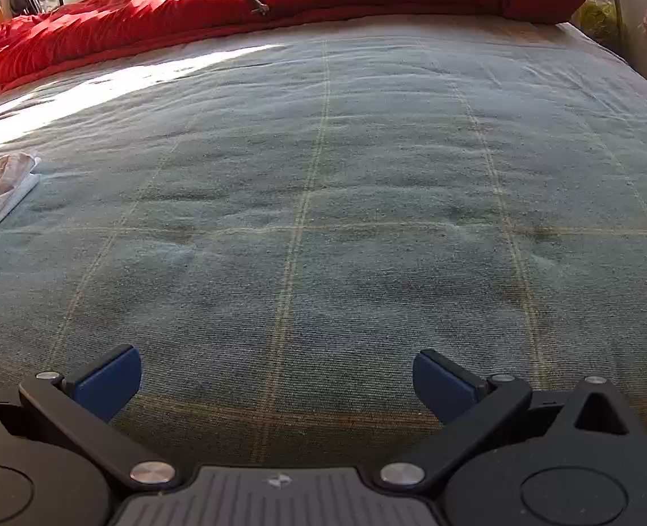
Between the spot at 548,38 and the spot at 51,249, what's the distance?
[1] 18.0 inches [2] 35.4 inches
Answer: [2]
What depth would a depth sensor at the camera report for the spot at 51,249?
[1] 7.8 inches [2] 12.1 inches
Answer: [2]
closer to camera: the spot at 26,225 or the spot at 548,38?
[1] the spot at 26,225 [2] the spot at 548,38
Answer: [1]
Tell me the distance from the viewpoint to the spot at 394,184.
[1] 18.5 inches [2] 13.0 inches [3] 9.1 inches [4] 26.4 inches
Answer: [2]
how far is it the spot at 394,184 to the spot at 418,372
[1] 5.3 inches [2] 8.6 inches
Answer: [2]
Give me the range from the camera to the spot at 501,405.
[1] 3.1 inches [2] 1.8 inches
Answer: [1]
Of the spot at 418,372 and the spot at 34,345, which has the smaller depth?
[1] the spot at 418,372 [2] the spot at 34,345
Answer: [1]
